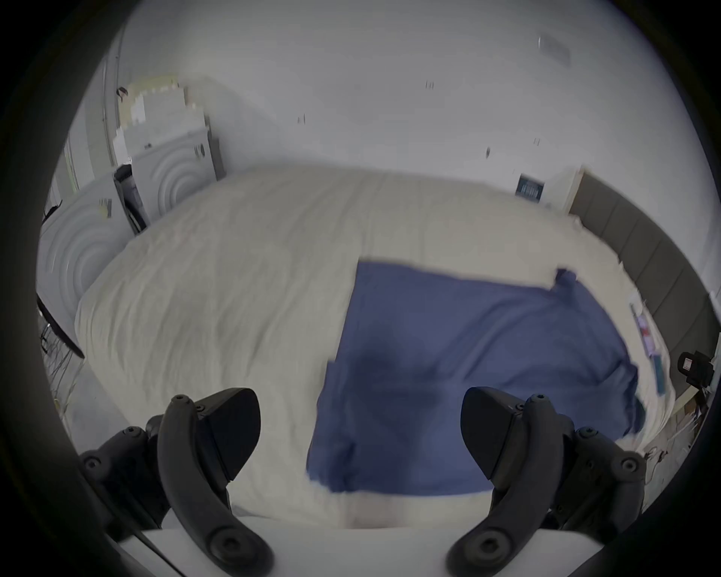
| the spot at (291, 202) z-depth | 593 mm |
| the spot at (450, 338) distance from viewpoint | 286 mm |
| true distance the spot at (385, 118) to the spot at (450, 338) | 1040 mm |
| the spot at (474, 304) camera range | 325 mm |
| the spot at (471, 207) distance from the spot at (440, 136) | 510 mm |
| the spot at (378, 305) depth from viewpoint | 326 mm |
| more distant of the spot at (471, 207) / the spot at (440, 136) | the spot at (440, 136) |
